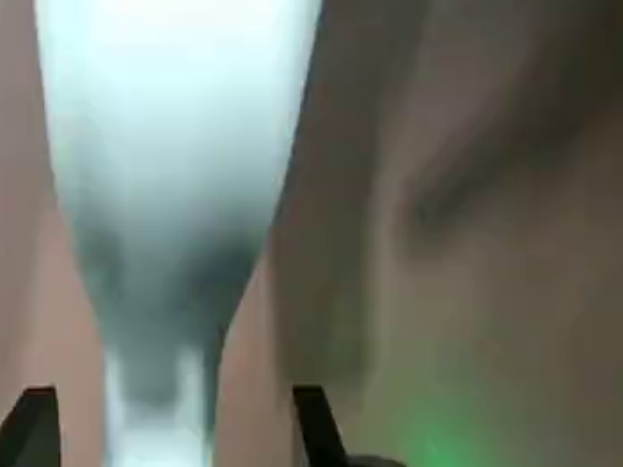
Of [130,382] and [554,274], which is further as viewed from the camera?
[554,274]

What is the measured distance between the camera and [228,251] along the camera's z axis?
0.11 metres

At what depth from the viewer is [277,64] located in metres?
0.10

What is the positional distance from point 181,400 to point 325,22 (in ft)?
0.28

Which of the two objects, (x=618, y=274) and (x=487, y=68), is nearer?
(x=487, y=68)

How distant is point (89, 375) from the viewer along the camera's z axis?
0.731 feet

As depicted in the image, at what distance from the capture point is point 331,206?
0.620ft

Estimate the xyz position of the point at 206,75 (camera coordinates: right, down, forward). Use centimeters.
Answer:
(-1.5, -2.2, 9.3)

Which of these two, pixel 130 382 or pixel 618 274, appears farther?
pixel 618 274

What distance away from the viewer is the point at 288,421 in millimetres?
257

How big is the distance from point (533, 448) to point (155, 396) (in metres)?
0.21

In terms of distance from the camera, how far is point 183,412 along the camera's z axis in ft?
0.44

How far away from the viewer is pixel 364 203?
0.19 metres

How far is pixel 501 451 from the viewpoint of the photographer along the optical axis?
0.952 ft

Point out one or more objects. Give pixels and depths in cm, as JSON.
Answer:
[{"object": "narrow handle", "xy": [157, 451], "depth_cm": 13.8}]

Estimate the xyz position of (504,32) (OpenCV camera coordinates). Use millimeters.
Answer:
(44, -46, 160)

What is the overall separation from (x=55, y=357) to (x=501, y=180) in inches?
5.68
